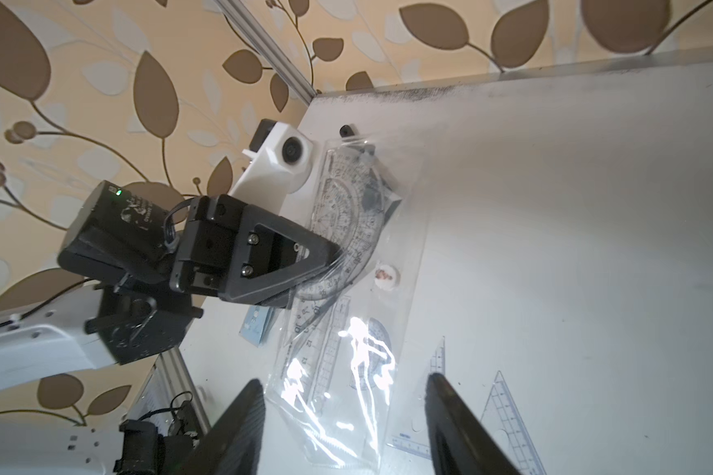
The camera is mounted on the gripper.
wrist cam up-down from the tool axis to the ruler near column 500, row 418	down 17.9 cm
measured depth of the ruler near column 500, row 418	26.9 cm
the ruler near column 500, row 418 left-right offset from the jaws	right 15.6 cm
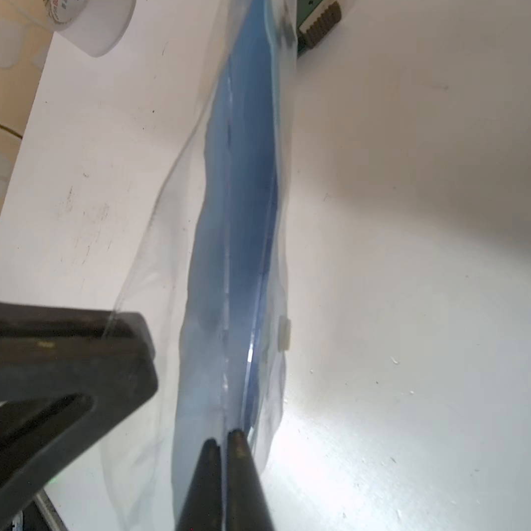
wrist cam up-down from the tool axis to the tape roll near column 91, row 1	up 15.9 cm
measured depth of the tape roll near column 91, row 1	33.1 cm
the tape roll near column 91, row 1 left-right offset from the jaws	left 12.8 cm
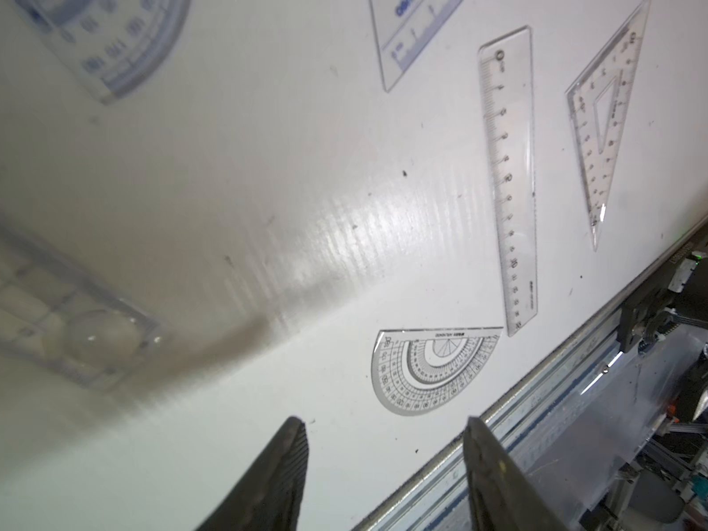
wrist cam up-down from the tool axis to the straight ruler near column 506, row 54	up 10.6 cm
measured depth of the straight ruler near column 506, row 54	12.3 cm
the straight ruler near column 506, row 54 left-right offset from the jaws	right 5.0 cm
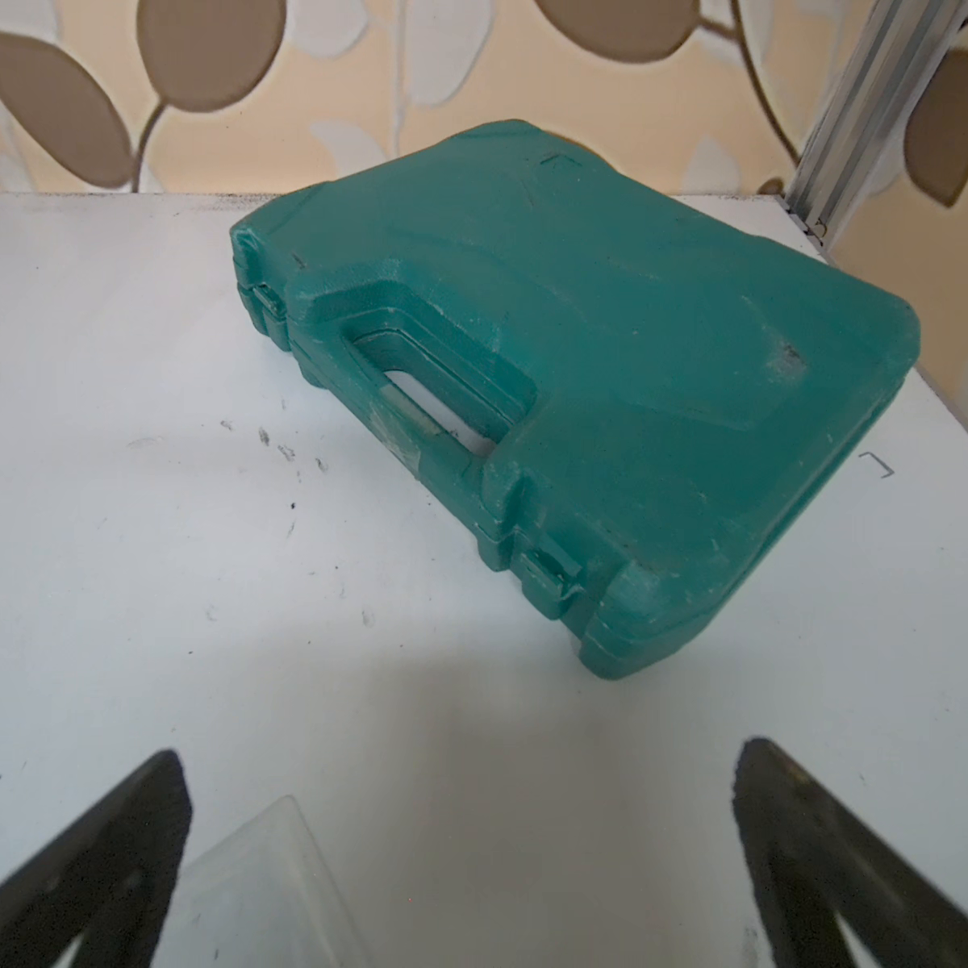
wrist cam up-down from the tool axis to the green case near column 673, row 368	up 3.5 cm
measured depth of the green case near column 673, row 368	18.8 cm
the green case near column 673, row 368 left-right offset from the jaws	right 7.5 cm
